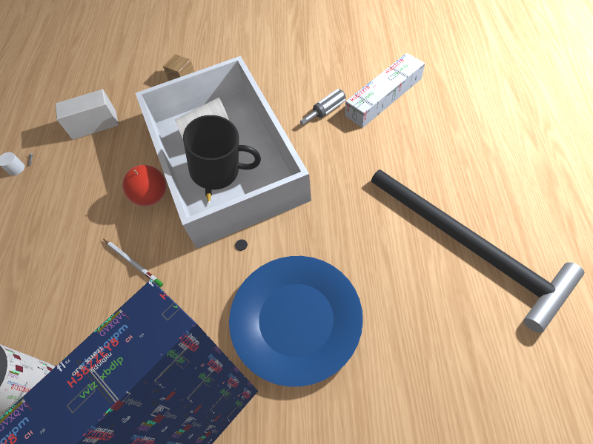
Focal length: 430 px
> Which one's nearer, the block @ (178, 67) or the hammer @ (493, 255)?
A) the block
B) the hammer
B
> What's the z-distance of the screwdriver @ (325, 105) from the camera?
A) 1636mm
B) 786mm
B
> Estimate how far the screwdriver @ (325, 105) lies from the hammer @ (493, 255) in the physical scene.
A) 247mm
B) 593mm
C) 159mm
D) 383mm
D
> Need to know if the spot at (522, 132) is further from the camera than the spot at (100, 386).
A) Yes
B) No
A
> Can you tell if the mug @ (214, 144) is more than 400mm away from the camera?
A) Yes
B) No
A
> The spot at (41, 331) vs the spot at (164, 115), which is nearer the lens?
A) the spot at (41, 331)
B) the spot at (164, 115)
A
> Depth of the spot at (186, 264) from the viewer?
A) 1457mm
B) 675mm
B
